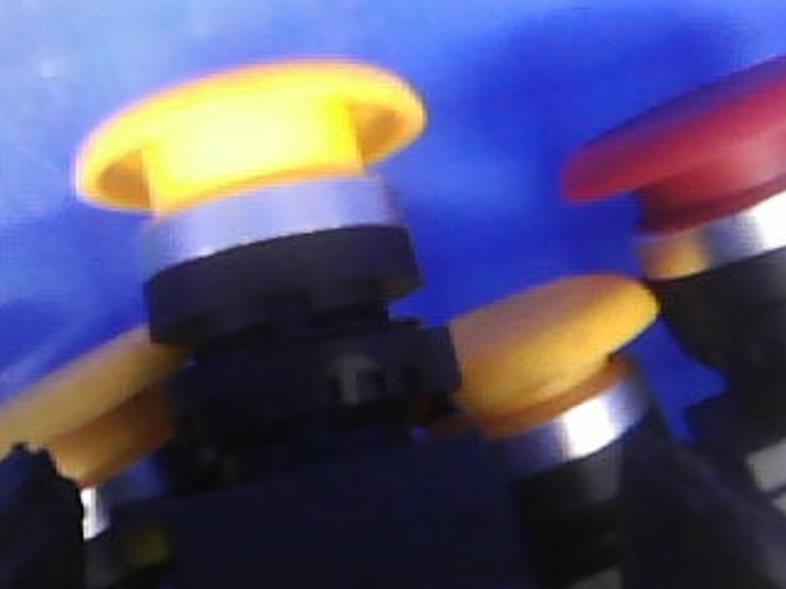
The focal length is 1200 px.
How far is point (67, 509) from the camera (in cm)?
10.5
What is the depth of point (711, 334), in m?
0.141
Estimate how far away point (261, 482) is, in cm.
11.4
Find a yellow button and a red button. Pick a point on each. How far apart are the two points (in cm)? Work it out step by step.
Yellow button: at (246, 128), depth ~ 12.1 cm
Red button: at (738, 141), depth ~ 13.2 cm
Offset across the image ~ 5.3 cm
Depth offset = 13.2 - 12.1 = 1.1 cm
Total distance = sqrt(offset across the image**2 + depth offset**2) = sqrt(5.3**2 + 1.1**2) = 5.4 cm
